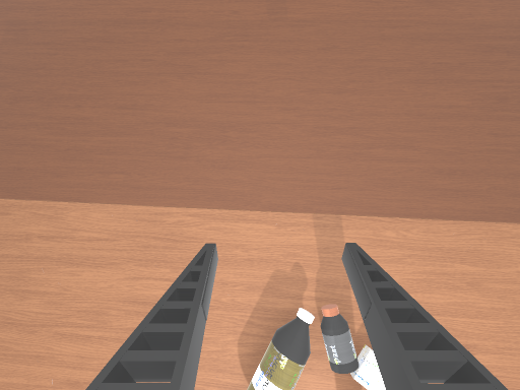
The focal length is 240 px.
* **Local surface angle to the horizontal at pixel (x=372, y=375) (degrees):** 0
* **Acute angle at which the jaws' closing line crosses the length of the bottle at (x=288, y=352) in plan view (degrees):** 61
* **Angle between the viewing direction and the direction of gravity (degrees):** 12
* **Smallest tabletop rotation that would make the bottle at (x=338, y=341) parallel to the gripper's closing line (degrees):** 78
